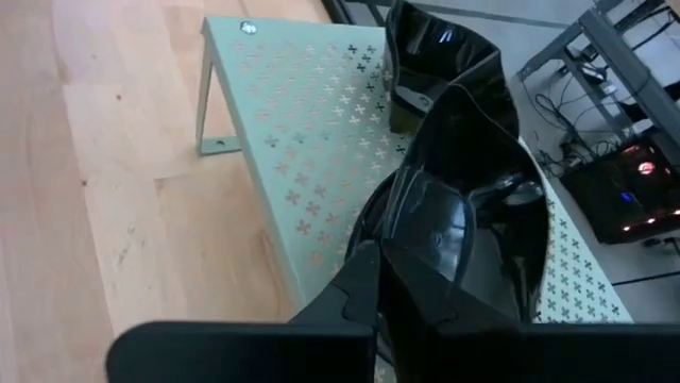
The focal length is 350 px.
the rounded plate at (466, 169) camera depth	6 inches
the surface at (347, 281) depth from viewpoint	3 inches
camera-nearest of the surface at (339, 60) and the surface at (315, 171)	the surface at (315, 171)
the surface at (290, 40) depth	8 inches
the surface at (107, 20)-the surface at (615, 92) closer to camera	the surface at (107, 20)
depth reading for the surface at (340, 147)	8 inches
